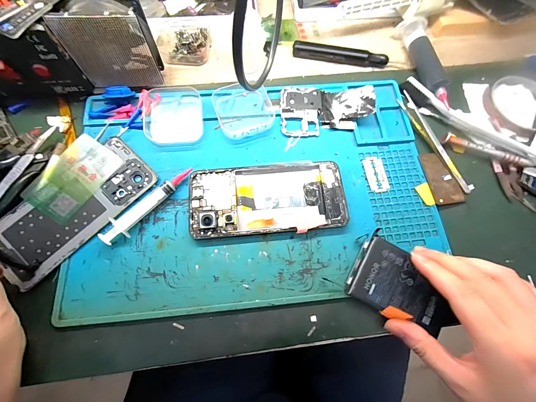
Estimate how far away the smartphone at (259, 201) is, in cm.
25.9
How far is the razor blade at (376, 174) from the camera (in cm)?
27.6
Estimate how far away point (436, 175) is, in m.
0.275
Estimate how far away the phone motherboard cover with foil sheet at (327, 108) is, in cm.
29.2
